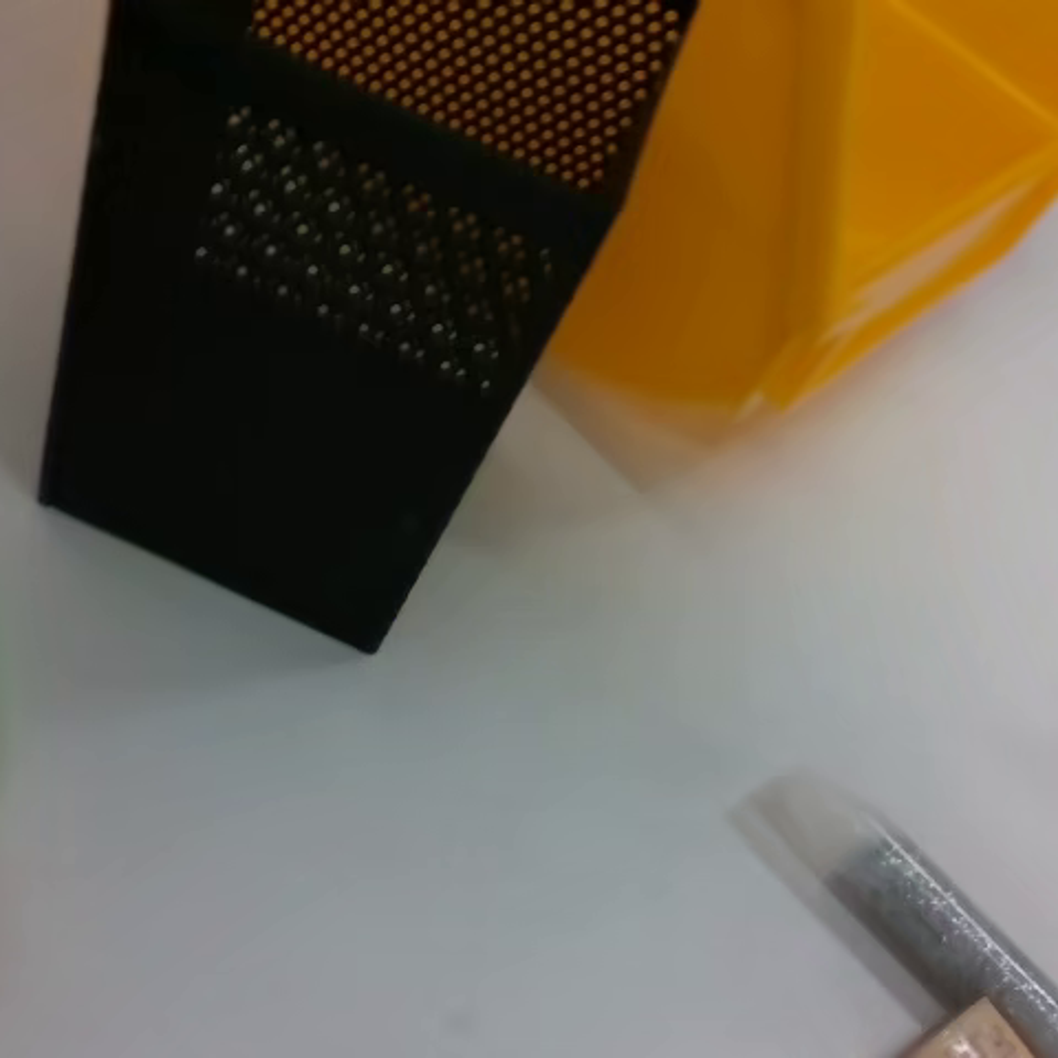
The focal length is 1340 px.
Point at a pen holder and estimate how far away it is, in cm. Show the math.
Pixel: (338, 331)
Opposite edges: (89, 157), (550, 333)
Apparent span = √((550 - 89)² + (333 - 157)²) = 493 px
Real span ≈ 7.0 cm
Depth = focal length × real span / apparent span = 1340 × 7.0 / 493 = 19.0 cm
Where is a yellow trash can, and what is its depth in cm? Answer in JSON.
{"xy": [799, 245], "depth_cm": 24.4}
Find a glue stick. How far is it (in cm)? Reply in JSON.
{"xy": [929, 915], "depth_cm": 24.5}
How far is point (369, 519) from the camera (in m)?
0.23
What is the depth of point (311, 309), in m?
0.20
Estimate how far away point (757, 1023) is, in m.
0.23
